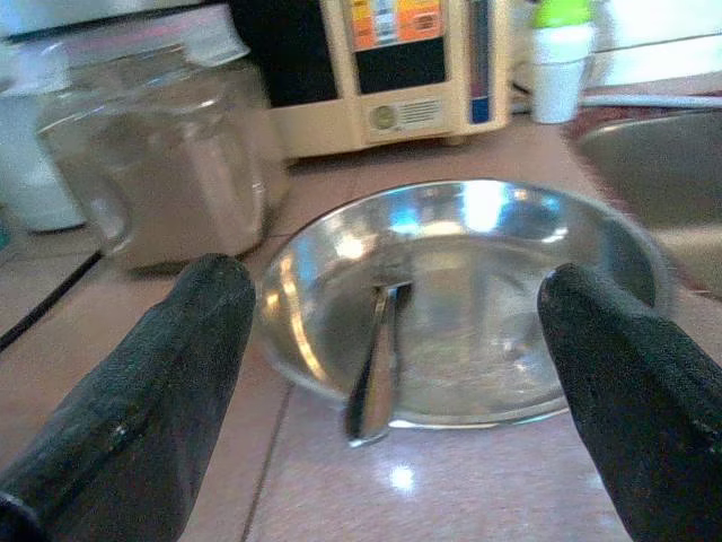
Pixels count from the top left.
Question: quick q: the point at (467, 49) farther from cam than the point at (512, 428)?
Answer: Yes

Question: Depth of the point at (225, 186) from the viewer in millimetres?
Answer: About 273 millimetres

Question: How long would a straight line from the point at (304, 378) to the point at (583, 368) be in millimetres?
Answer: About 118 millimetres

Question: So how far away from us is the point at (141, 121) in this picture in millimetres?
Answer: About 250 millimetres

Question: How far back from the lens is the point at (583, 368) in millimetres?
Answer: About 82 millimetres

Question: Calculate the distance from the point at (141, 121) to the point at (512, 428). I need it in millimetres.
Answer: About 243 millimetres

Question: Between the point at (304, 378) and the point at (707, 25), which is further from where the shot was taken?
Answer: The point at (707, 25)

